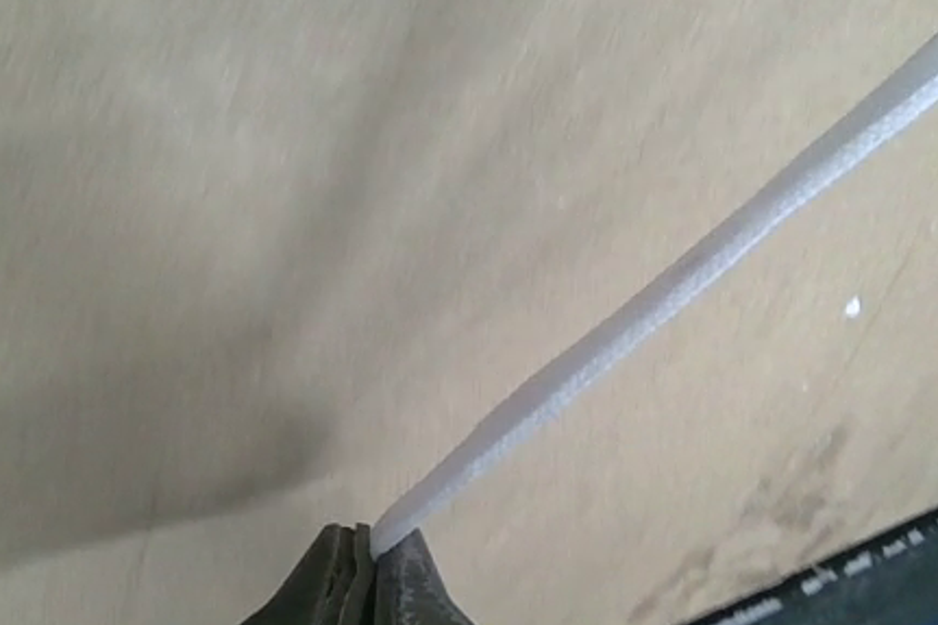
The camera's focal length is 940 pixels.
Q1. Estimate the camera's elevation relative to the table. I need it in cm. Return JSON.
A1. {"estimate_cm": 11.2}

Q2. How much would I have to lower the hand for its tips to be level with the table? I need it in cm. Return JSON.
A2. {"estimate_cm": 1.7}

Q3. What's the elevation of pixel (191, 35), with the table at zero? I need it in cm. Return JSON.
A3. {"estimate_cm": 0.0}

